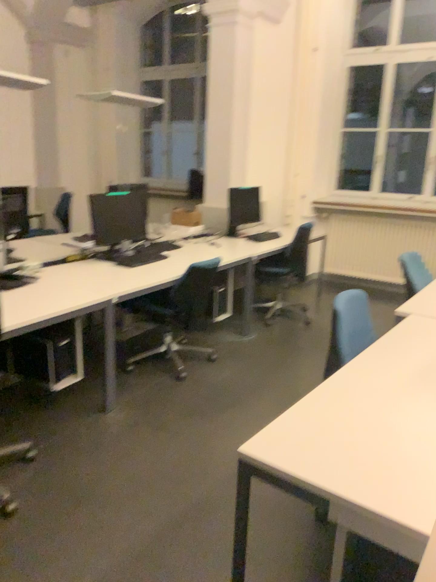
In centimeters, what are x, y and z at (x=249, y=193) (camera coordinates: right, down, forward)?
(33, -93, 495)

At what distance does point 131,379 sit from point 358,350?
5.70ft

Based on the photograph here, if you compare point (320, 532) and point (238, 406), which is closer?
point (320, 532)

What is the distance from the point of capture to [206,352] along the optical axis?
3.82 meters

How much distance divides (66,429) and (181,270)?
120cm

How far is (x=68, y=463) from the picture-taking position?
2406 millimetres

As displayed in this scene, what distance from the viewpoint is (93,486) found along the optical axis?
225cm

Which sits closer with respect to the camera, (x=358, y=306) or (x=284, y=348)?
(x=358, y=306)

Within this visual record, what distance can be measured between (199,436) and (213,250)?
1744 mm

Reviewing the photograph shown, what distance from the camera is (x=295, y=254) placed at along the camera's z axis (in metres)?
4.47

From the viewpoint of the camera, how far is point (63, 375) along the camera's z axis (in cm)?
295

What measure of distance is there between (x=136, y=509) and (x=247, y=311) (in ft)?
9.11

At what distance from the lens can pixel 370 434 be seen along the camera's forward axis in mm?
1409

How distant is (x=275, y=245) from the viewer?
446cm

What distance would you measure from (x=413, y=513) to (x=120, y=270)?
255 centimetres

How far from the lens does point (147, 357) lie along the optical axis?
3.58m

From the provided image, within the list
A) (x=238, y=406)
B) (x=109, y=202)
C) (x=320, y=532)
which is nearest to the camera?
(x=320, y=532)

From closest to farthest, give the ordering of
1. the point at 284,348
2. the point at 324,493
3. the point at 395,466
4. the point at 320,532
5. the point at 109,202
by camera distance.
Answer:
the point at 324,493 < the point at 395,466 < the point at 320,532 < the point at 109,202 < the point at 284,348

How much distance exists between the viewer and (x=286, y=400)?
3.14m

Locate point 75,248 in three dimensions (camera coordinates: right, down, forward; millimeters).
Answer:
(-1175, -304, 4004)

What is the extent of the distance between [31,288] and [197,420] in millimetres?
1232

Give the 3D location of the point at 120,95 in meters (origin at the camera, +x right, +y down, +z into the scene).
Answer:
(-0.73, -1.43, 3.67)
